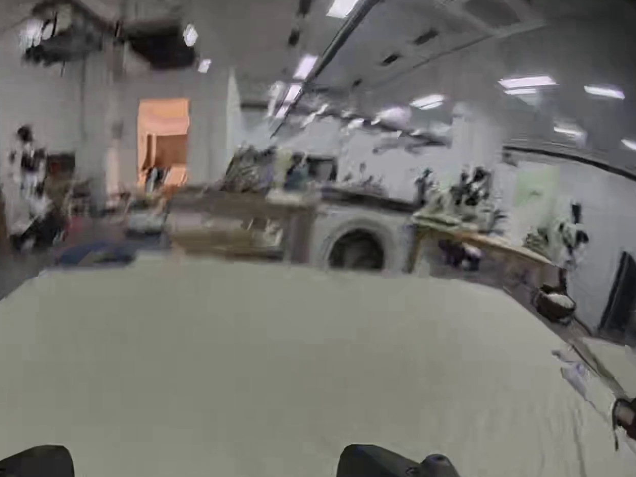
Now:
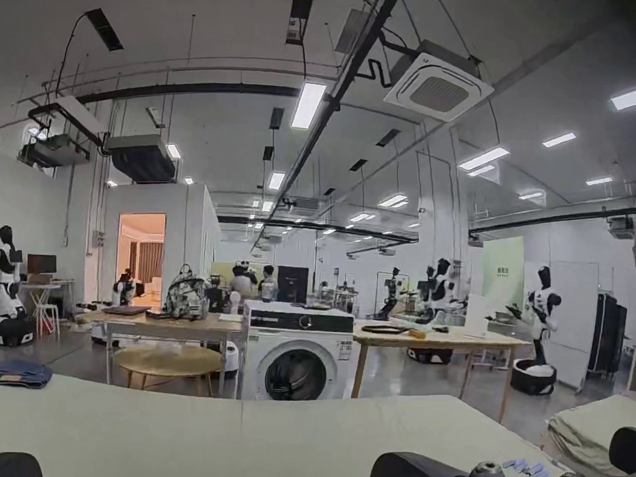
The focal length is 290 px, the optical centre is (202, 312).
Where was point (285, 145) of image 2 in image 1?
[316, 33]
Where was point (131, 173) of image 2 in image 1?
[149, 58]
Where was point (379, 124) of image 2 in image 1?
[418, 21]
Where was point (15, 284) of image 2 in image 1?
[39, 183]
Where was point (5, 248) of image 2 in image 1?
[26, 148]
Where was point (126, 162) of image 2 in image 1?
[144, 49]
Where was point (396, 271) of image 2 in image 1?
[428, 171]
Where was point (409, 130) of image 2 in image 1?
[451, 35]
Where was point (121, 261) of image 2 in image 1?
[140, 152]
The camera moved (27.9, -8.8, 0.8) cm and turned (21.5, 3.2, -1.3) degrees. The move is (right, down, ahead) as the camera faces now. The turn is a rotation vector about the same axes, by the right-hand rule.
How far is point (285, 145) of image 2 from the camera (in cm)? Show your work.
Match in image 1: (316, 33)
Lens distortion: too large to triangulate
Estimated depth ≈ 764.8 cm
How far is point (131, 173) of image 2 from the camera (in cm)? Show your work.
Match in image 1: (149, 58)
Lens distortion: too large to triangulate
Estimated depth ≈ 558.6 cm
